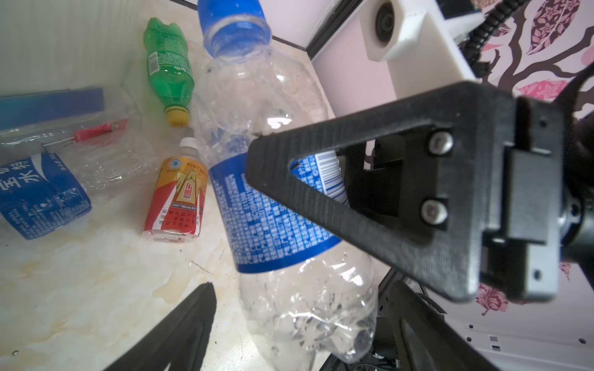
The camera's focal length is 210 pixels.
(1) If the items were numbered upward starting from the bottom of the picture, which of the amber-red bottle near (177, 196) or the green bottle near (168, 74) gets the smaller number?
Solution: the amber-red bottle
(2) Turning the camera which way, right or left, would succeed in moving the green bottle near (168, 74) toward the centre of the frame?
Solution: left
